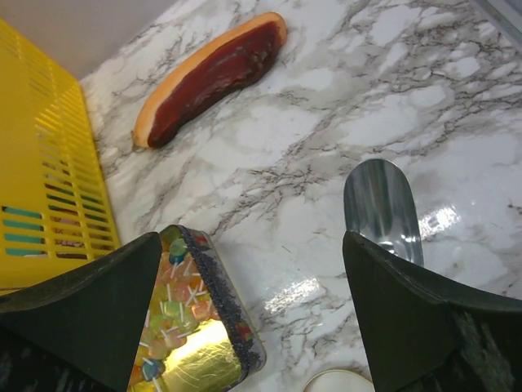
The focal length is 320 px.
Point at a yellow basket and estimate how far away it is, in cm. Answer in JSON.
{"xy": [57, 222], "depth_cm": 35.4}
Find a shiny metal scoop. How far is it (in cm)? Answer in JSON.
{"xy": [379, 206], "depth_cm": 29.8}
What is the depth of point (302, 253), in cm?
33.8
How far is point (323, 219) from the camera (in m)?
0.338
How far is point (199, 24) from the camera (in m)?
0.491
